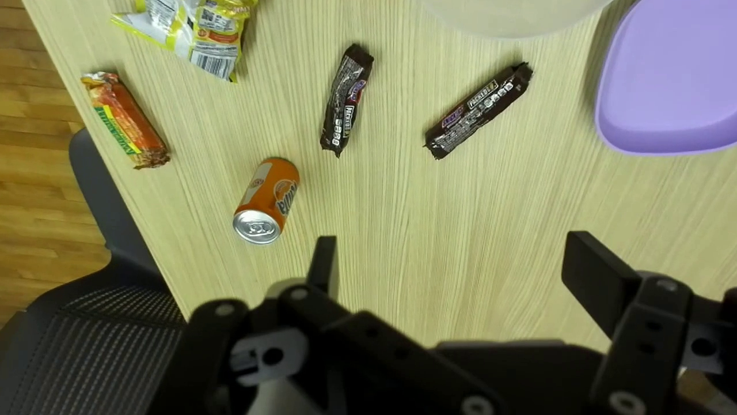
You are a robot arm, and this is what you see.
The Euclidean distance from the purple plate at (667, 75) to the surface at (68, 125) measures 163.9 centimetres.
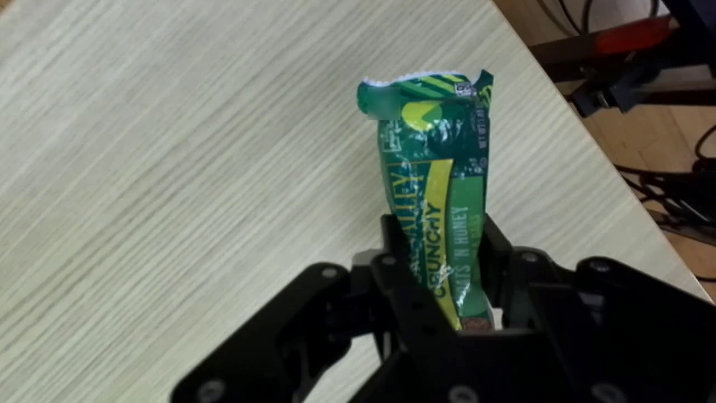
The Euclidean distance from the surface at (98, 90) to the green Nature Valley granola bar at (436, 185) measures 17.8 centimetres.
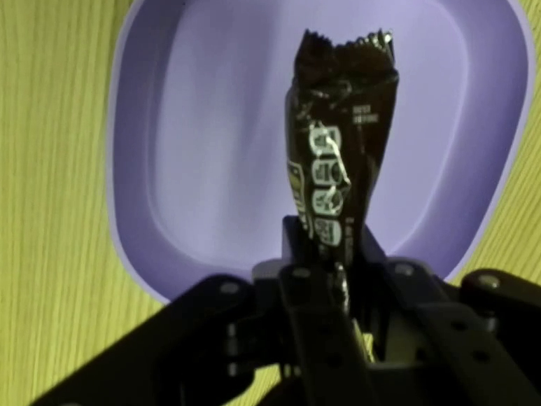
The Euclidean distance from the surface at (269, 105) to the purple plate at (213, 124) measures 2.9 centimetres.
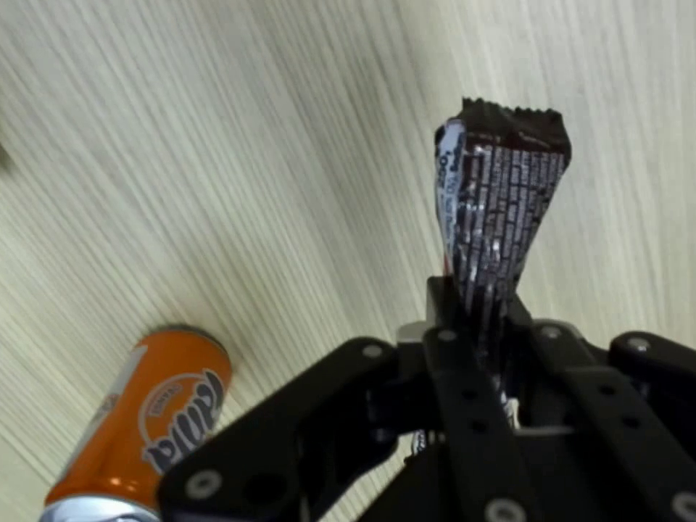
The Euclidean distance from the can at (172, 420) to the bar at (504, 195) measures 18.8 centimetres.
